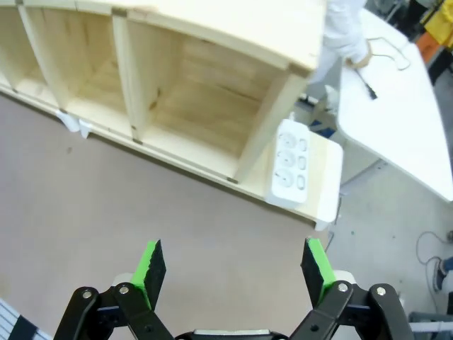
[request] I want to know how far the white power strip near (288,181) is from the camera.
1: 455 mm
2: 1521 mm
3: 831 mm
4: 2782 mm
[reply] 1
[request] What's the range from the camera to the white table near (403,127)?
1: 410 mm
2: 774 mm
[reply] 2
